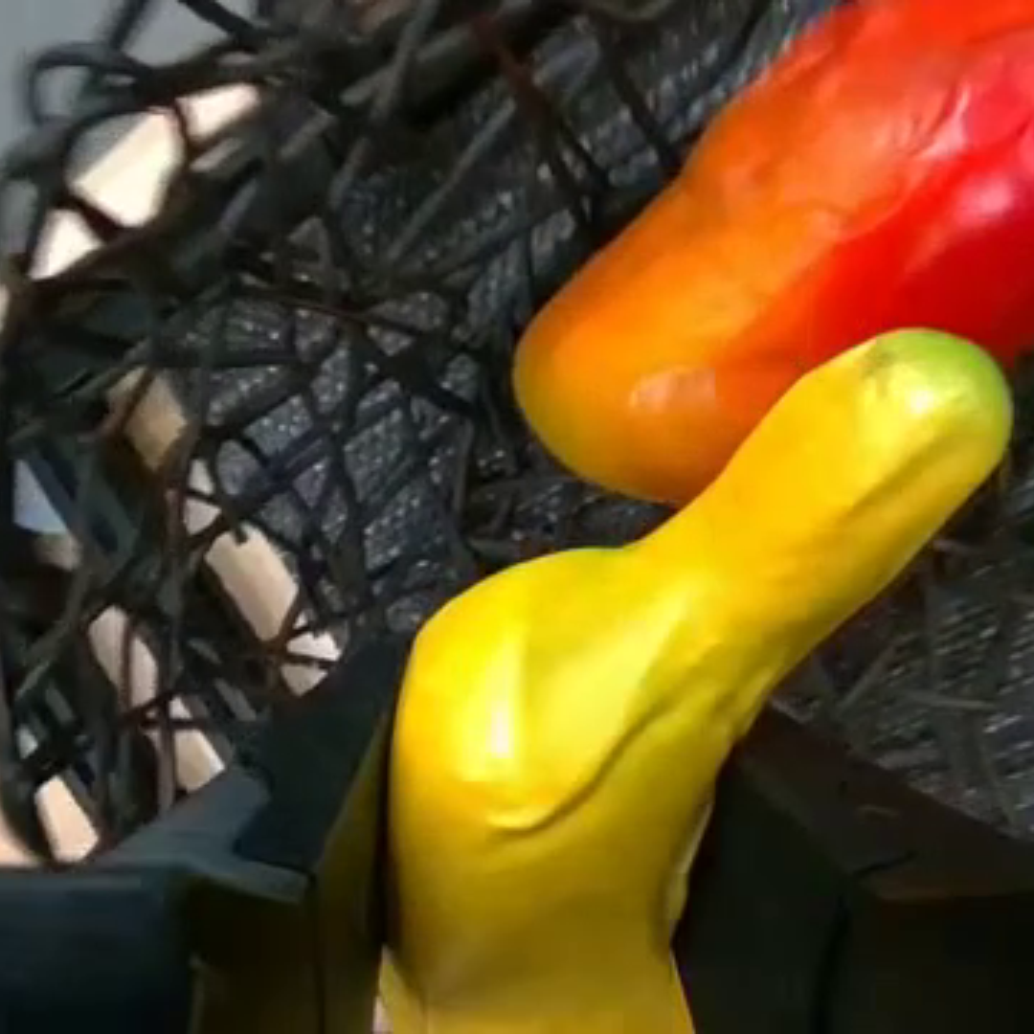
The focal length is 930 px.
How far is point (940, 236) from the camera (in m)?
0.148
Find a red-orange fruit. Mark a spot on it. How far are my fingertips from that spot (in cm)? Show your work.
Where the fingertips would meet: pixel (531, 687), depth ≈ 11.0 cm
Red-orange fruit: pixel (900, 216), depth ≈ 14.9 cm
Forward = object depth - fingertip depth = 14.9 - 11.0 = 3.9 cm
Right of the fingertips ≈ 6.3 cm
Down from the fingertips ≈ -6.9 cm
Distance = sqrt(forward^2 + right^2 + down^2) = sqrt(3.9^2 + 6.3^2 + (-6.9)^2) = 10.1 cm
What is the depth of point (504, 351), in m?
0.214
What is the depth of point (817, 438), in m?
0.076
